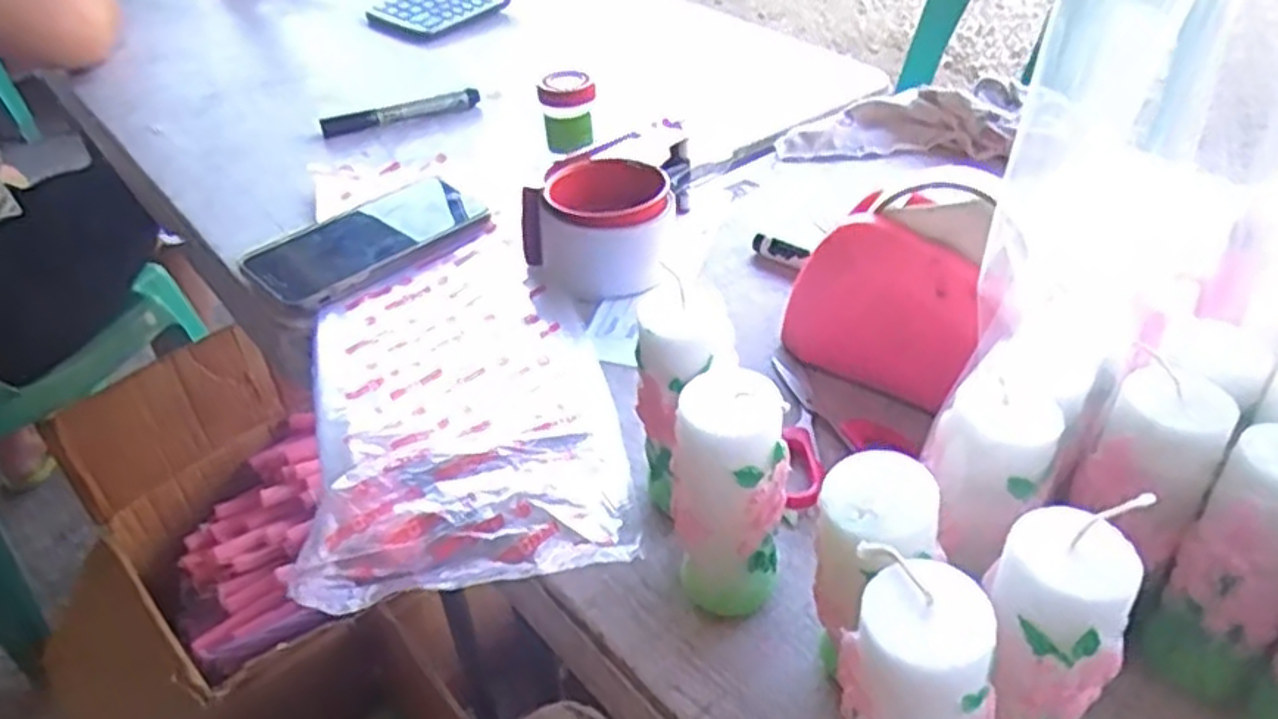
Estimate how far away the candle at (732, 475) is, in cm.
35.3
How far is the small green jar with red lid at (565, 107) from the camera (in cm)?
67.5
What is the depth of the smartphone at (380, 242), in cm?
59.8
